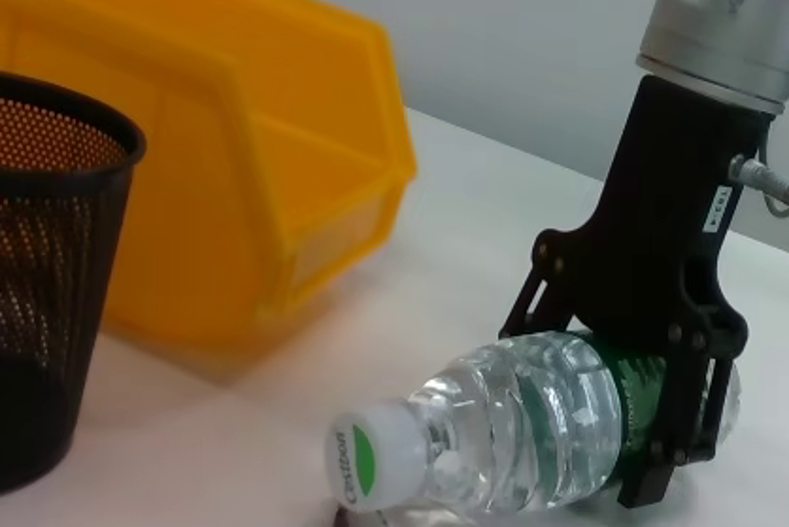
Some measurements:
Q: Let's figure out how wide the bottle near (x=521, y=422) is.
A: ~5.2 centimeters
Q: how far away is the bottle near (x=521, y=422) from the bin near (x=201, y=184)
A: ~14.9 centimeters
